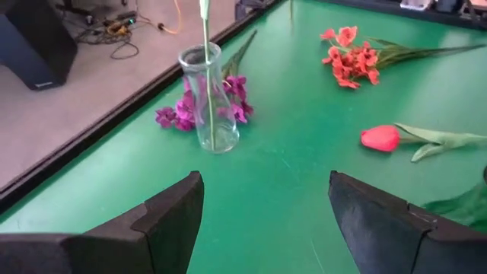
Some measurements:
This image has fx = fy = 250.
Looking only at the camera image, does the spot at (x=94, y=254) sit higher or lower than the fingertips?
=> lower
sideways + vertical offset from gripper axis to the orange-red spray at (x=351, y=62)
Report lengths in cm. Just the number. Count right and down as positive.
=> 17, -4
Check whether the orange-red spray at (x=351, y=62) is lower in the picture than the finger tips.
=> no
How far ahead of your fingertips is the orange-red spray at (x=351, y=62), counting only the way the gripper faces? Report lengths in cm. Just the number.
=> 34
